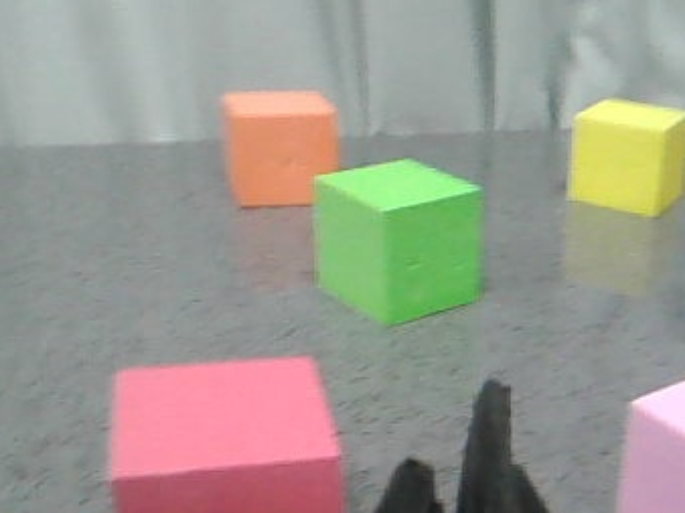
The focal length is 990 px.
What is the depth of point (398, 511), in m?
0.11
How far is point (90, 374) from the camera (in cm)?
42.7
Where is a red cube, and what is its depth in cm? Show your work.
Location: (221, 453)
Opposite edges: (117, 510), (341, 491)
Apparent span = √((341 - 117)² + (510 - 491)²) = 225 px
Real span ≈ 5.9 cm
Depth = focal length · real span / apparent span = 990 · 5.9 / 225 = 26.0 cm
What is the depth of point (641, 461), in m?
0.31
